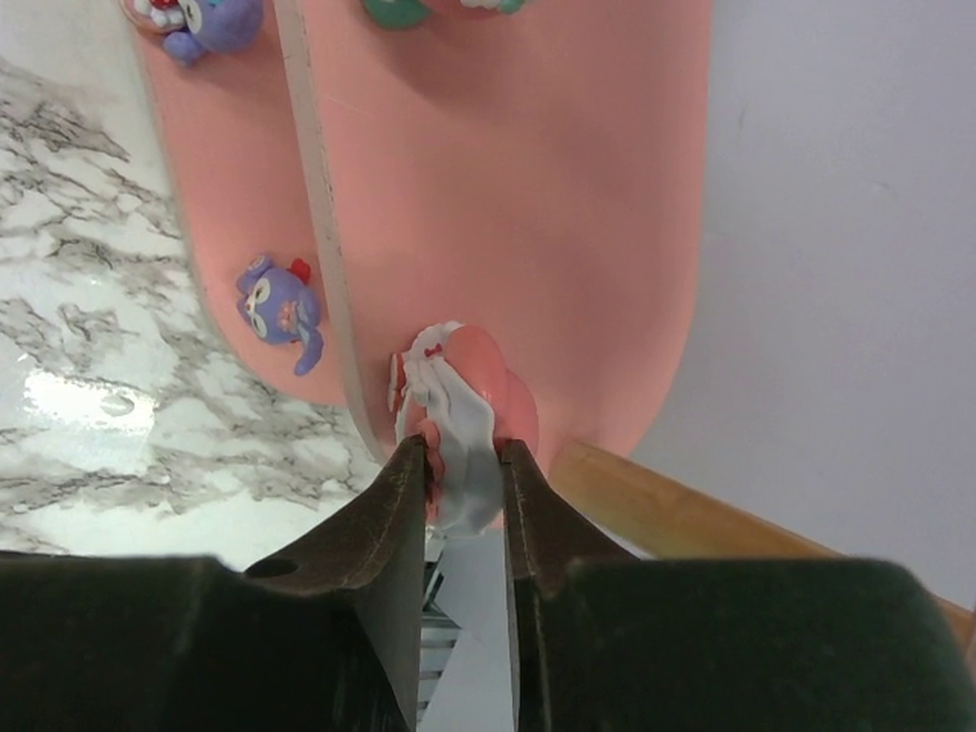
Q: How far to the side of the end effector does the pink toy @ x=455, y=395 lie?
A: Left 0.3 centimetres
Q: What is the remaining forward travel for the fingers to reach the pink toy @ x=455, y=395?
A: 0.8 centimetres
